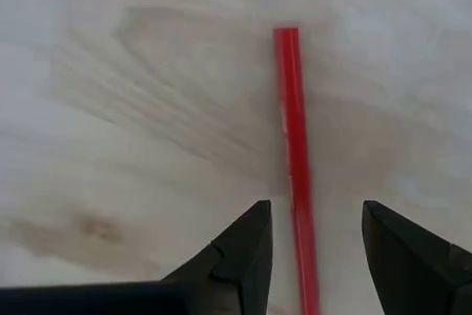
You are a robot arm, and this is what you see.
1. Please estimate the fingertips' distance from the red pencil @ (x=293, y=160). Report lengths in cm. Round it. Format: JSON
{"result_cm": 2}
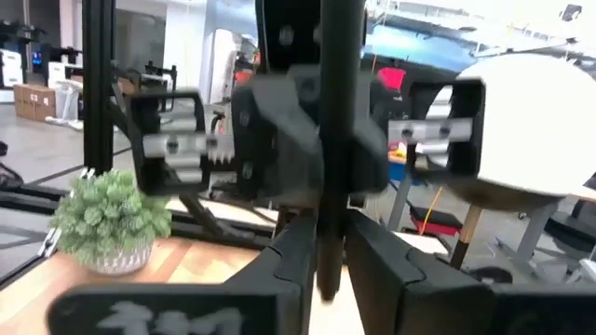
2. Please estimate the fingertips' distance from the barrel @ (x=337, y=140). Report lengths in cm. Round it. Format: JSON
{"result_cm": 3}
